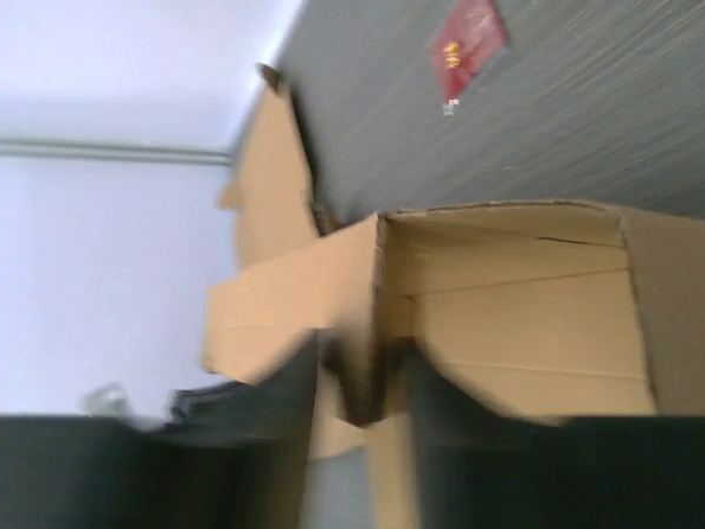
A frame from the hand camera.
(1) Does the small red packet near <472, 32> come before or after the image centre in a right-to-left scan? Answer in JSON.
Solution: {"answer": "before"}
(2) Going by the picture, should the box near <559, 308> be shifted left or right to make it more off-centre? Answer in JSON.
Solution: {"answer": "right"}
(3) From the camera's point of view, which way should the gripper move to get away from the small red packet near <472, 32>, left or right? Answer in JSON.
Solution: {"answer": "left"}
